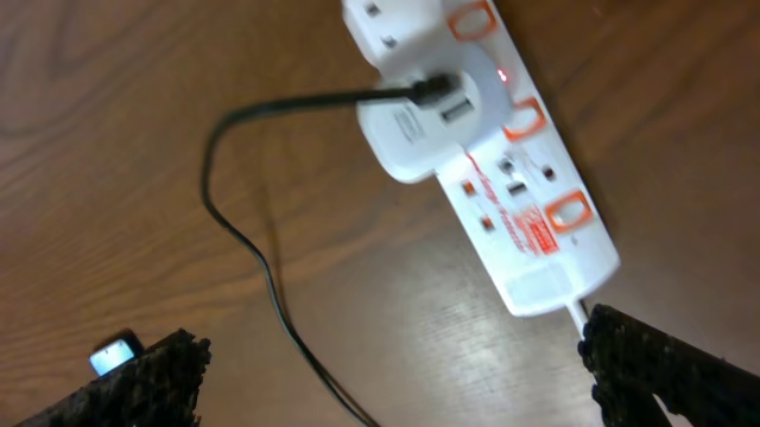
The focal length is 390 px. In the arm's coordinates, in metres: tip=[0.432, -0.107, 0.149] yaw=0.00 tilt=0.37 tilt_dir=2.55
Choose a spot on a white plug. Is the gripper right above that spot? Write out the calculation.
White plug: at (418, 135)
Spot straight below the gripper: (455, 212)
Offset right in the image ~ -0.012 m
Offset up in the image ~ 0.050 m
Image right, in the arm's axes = (cos(yaw), sin(yaw)) = (cos(0.00), sin(0.00)) = (1.000, 0.000)
Image up, in the arm's axes = (-sin(yaw), cos(yaw)) = (0.000, 1.000)
Move = offset right * image right + offset up * image up = -0.012 * (1.000, 0.000) + 0.050 * (0.000, 1.000) = (-0.012, 0.050) m
New position = tip + move = (0.432, -0.107) + (-0.012, 0.050) = (0.420, -0.057) m
Distance to move = sqrt((-0.012)**2 + 0.050**2) = 0.051 m
Lined up (within 0.02 m)? 0.051 >= 0.02, so no
